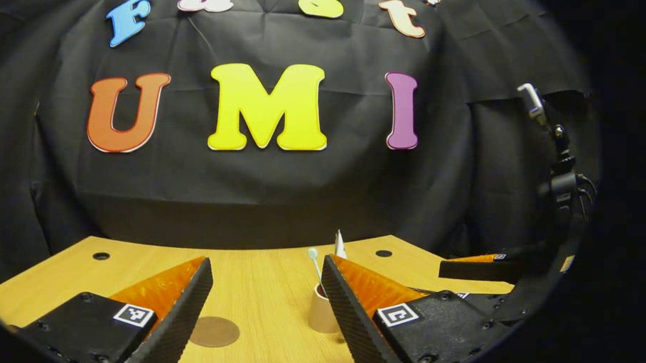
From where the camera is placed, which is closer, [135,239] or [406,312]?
[406,312]

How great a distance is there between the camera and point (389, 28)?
68.1cm

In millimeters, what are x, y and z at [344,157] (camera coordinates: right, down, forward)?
(64, -79, 662)

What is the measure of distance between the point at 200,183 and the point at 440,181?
30.80 inches

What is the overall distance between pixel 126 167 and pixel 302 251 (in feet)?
1.863

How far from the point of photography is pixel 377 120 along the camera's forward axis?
0.676m

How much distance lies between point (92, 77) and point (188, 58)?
1.149 feet

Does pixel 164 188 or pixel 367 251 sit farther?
pixel 367 251

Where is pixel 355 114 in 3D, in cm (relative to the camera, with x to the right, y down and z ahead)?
(10.6, -22.5, 65.8)

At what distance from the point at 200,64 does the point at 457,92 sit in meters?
0.918

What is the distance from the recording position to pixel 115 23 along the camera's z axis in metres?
0.332

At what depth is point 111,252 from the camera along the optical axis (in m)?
0.374

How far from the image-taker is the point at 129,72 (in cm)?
41.2

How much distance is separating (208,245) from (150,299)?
564 mm

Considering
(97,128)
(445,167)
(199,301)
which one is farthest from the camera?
(445,167)

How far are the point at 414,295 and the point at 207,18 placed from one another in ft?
2.800

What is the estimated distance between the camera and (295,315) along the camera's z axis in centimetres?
33.6

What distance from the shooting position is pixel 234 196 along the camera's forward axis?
0.568 m

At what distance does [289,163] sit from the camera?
61.1 cm

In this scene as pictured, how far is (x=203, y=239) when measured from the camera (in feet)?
1.808

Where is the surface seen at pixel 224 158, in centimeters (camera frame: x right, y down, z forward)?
(-25.5, -6.9, 55.0)

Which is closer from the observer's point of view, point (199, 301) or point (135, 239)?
point (199, 301)

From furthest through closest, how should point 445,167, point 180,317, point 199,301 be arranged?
1. point 445,167
2. point 199,301
3. point 180,317
